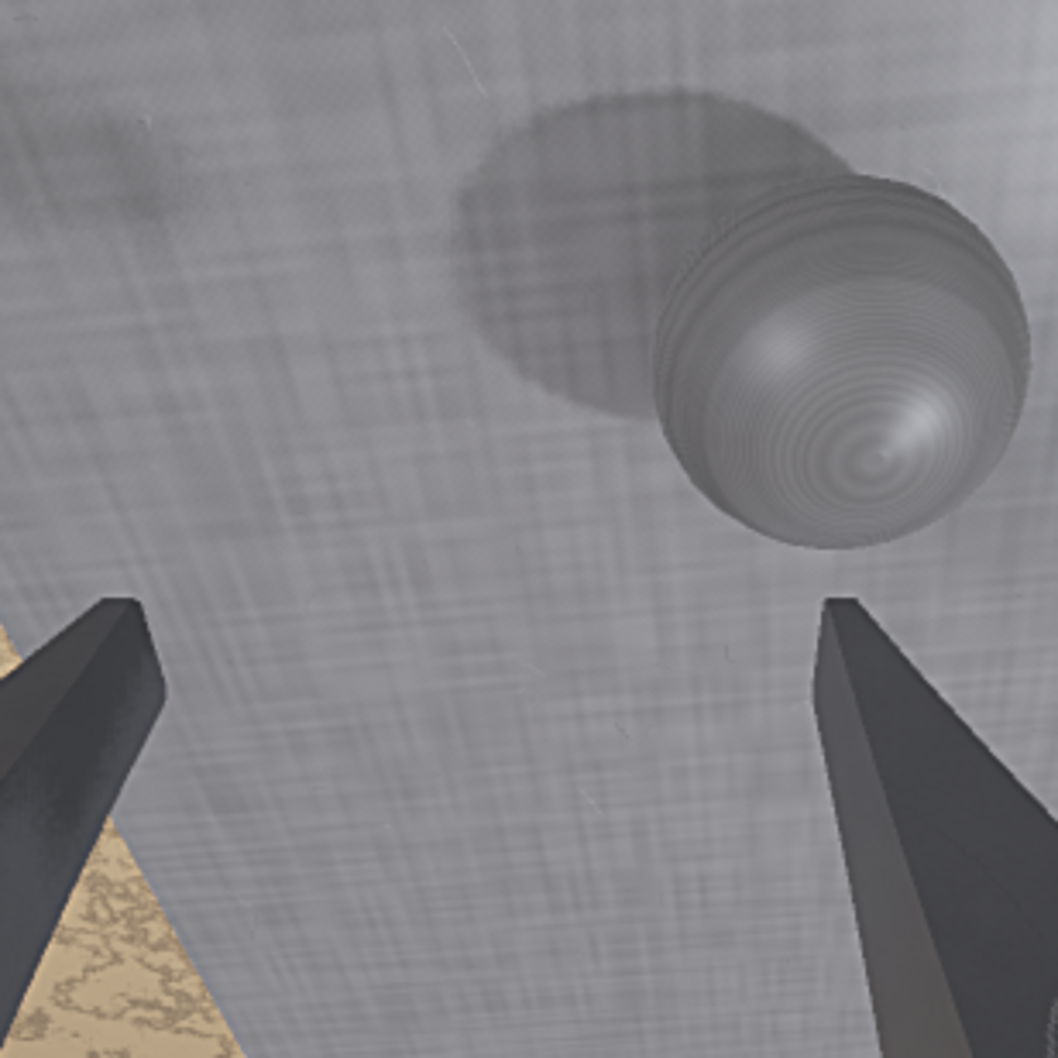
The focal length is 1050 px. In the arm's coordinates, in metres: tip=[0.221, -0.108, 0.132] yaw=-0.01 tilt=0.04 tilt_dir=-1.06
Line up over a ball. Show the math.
Ball: pixel (839, 362)
Where the gripper would land: (534, 279)
Offset right in the image ≈ 0.050 m
Offset up in the image ≈ 0.011 m (as if seen from straight overhead; perspective puts the point's pixel below the landing spot)
Image right, in the arm's axes = (cos(yaw), sin(yaw)) = (cos(-0.01), sin(-0.01)) = (1.000, -0.010)
Image up, in the arm's axes = (-sin(yaw), cos(yaw)) = (0.010, 1.000)
Move = offset right × image right + offset up × image up = 0.050 × (1.000, -0.010) + 0.011 × (0.010, 1.000) = (0.050, 0.010) m
Goal = tip + move = (0.221, -0.108) + (0.050, 0.010) = (0.271, -0.098) m
Length of the move = √(0.050² + 0.010²) = 0.051 m
Lined up before moving (within 0.02 m)? 0.051 ≥ 0.02, so no
